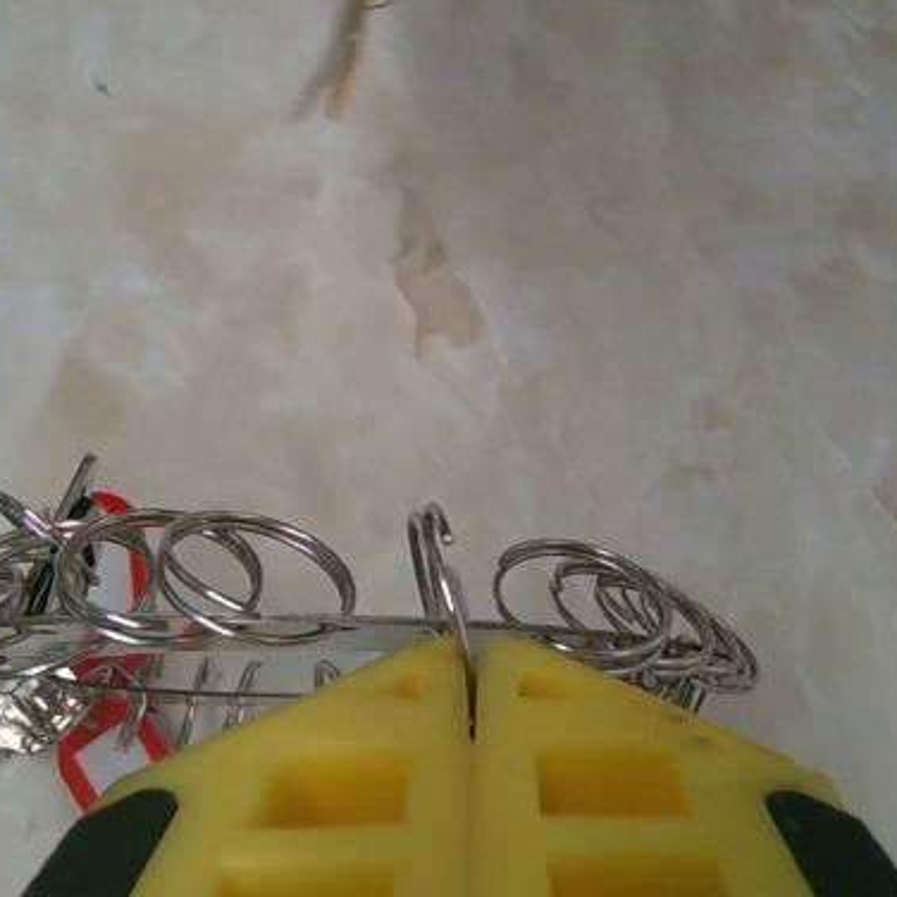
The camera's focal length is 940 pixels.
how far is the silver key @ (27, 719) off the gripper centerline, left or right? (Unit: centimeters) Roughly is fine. left: 11
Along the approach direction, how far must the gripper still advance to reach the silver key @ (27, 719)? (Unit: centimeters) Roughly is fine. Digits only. 9
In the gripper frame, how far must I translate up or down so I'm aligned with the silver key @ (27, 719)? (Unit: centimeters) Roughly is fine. down: 11
